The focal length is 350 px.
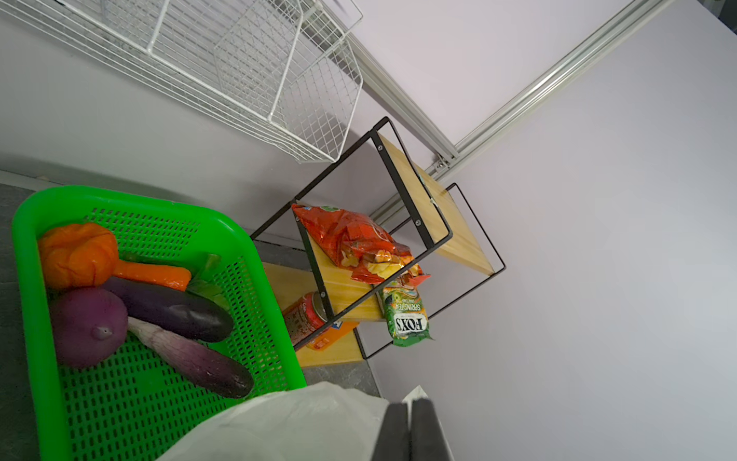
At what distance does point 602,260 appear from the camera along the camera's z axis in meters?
0.645

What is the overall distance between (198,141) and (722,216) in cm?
88.3

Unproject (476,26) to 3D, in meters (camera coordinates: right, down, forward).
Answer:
(0.181, -0.319, 0.563)

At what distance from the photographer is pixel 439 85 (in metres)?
0.641

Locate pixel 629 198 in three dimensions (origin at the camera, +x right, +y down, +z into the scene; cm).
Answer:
(51.1, -5.8, 63.5)

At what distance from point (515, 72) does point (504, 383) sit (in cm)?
60.4

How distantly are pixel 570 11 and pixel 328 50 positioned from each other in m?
0.483

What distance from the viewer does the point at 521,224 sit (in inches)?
29.17

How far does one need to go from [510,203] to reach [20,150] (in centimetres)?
80.0

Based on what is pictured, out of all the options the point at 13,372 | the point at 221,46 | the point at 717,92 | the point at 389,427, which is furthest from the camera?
the point at 717,92

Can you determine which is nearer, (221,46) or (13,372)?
(13,372)

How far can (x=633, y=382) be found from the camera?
0.590 meters

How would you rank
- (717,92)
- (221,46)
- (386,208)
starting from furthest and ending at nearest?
1. (386,208)
2. (717,92)
3. (221,46)

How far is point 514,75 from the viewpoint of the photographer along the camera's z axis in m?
0.702

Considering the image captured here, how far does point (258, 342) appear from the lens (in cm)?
51.7

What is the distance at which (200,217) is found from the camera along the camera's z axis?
0.522m

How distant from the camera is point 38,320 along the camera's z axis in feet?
1.042

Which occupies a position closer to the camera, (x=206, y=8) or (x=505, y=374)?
(x=206, y=8)

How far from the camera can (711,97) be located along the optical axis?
0.585 m

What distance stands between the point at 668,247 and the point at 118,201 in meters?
0.854

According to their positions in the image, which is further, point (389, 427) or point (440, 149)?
point (440, 149)

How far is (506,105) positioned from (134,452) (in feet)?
2.723

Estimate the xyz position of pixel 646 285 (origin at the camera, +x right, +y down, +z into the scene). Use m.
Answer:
(0.514, 0.096, 0.600)
